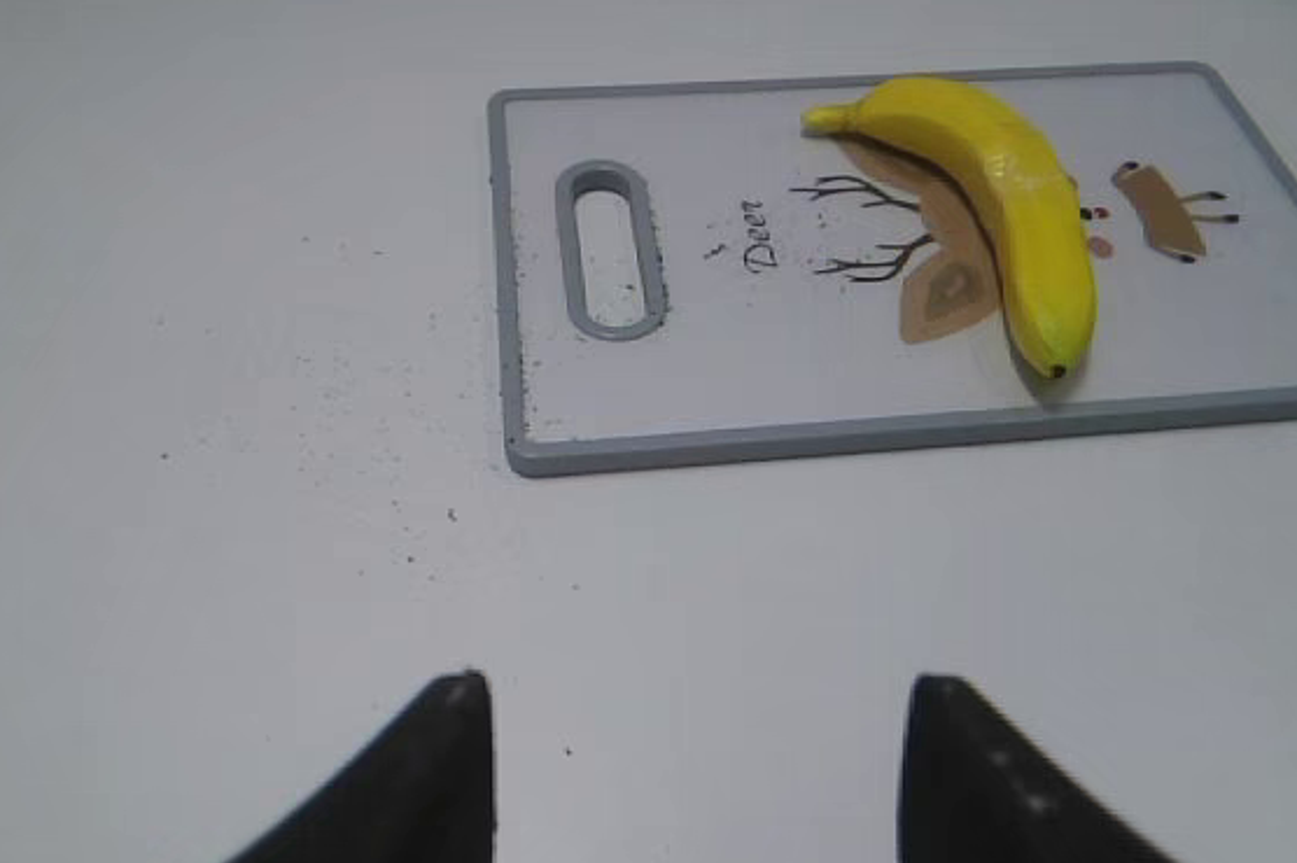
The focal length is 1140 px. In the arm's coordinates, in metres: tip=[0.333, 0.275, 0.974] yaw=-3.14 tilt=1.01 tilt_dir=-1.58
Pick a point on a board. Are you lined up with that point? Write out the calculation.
Board: pixel (717, 376)
Spot straight below the gripper: below the picture
Error right in the picture ≈ 0.017 m
Error up in the picture ≈ 0.247 m
Picture right, in the arm's axes = (cos(yaw), sin(yaw)) = (cos(-3.14), sin(-3.14)) = (-1.000, -0.002)
Picture up, in the arm's axes = (-sin(yaw), cos(yaw)) = (0.002, -1.000)
Move = error right * picture right + error up * picture up = 0.017 * (-1.000, -0.002) + 0.247 * (0.002, -1.000) = (-0.017, -0.247) m
Target = tip + move = (0.333, 0.275) + (-0.017, -0.247) = (0.316, 0.028) m
Distance to move = sqrt((-0.017)^2 + (-0.247)^2) = 0.248 m
Lined up (within 0.02 m)? 0.248 >= 0.02, so no
